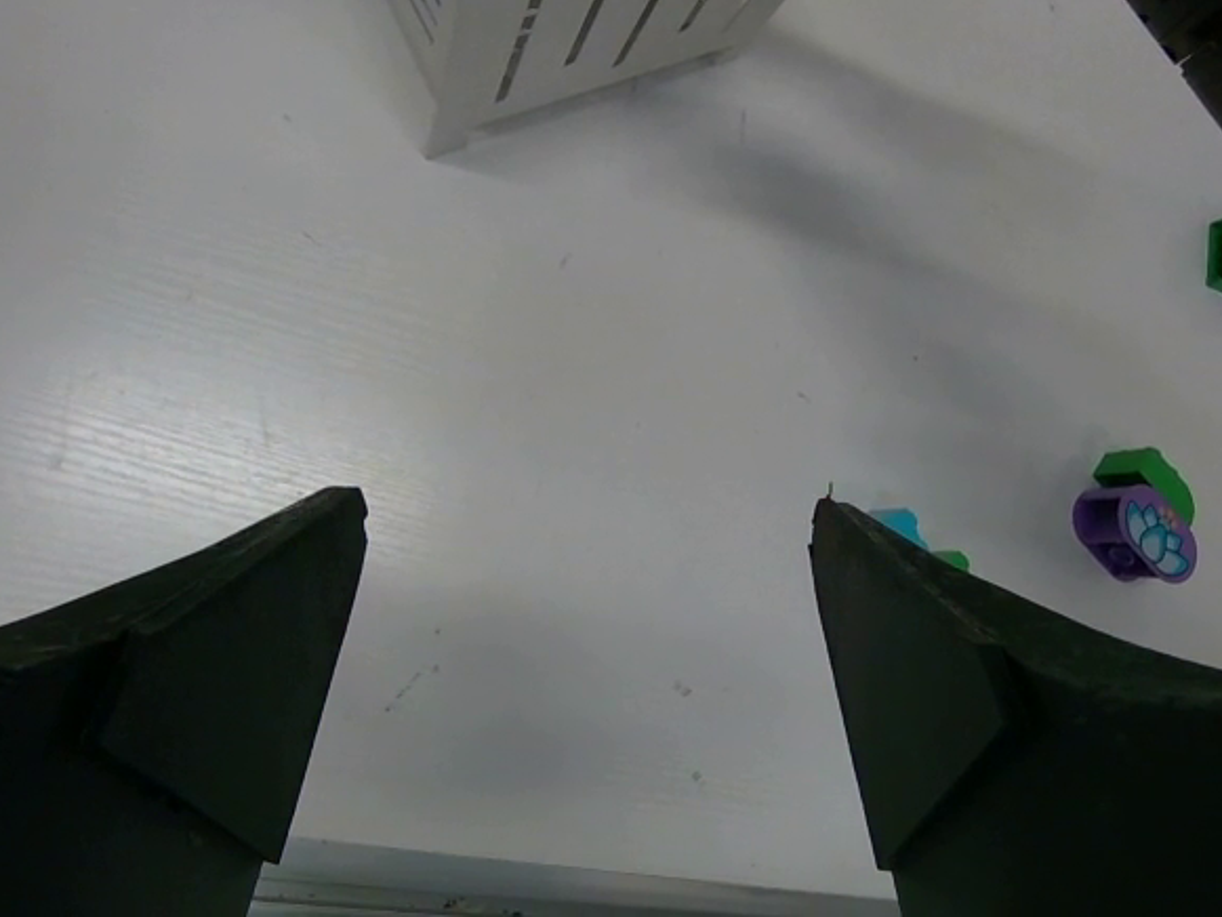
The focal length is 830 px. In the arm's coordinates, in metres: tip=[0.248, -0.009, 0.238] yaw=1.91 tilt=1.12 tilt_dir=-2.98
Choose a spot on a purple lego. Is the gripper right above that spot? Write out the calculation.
Purple lego: pixel (1128, 526)
Going straight down, the gripper lands at: (430, 557)
Gap right in the picture ~ 0.372 m
Gap up in the picture ~ 0.021 m
Picture right, in the arm's axes = (cos(yaw), sin(yaw)) = (cos(1.91), sin(1.91)) = (-0.333, 0.943)
Picture up, in the arm's axes = (-sin(yaw), cos(yaw)) = (-0.943, -0.333)
Move = gap right * picture right + gap up * picture up = 0.372 * (-0.333, 0.943) + 0.021 * (-0.943, -0.333) = (-0.144, 0.344) m
Goal = tip + move = (0.248, -0.009) + (-0.144, 0.344) = (0.104, 0.335) m
Distance to move = sqrt((-0.144)**2 + 0.344**2) = 0.373 m
Lined up (within 0.02 m)? 0.373 >= 0.02, so no
